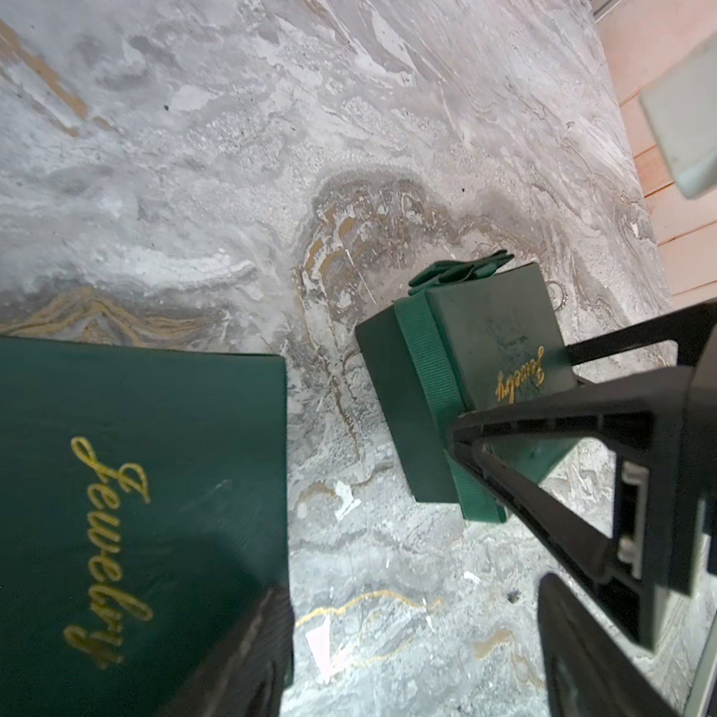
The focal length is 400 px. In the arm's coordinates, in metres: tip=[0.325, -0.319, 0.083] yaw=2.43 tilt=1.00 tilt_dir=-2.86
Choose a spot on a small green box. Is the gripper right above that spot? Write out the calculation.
Small green box: pixel (462, 349)
Spot straight below the gripper: (292, 564)
Gap right in the image ≈ 0.033 m
Gap up in the image ≈ 0.068 m
Image right, in the arm's axes = (cos(yaw), sin(yaw)) = (cos(2.43), sin(2.43)) = (-0.757, 0.653)
Image up, in the arm's axes = (-sin(yaw), cos(yaw)) = (-0.653, -0.757)
Move = gap right × image right + gap up × image up = 0.033 × (-0.757, 0.653) + 0.068 × (-0.653, -0.757) = (-0.069, -0.030) m
Goal = tip + move = (0.325, -0.319) + (-0.069, -0.030) = (0.256, -0.349) m
Length of the move = √((-0.069)² + (-0.030)²) = 0.075 m
Lined up (within 0.02 m)? 0.075 ≥ 0.02, so no
